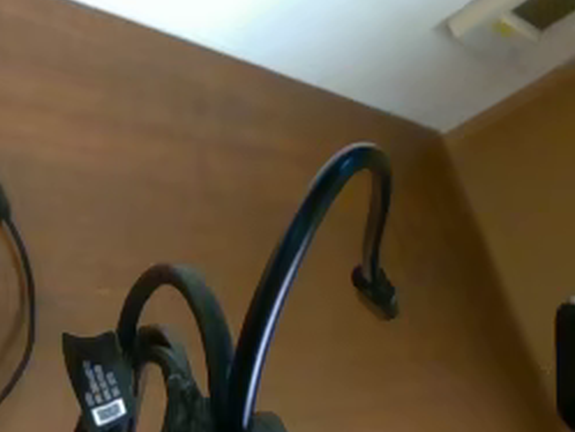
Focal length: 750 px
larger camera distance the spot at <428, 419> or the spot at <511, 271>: spot at <511, 271>
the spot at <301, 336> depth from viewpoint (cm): 59.3
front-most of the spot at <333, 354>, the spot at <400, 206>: spot at <333, 354>
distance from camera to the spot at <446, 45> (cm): 79.7
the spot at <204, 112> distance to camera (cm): 63.0
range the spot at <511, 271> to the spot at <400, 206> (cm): 19.6
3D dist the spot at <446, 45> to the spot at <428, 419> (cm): 38.3
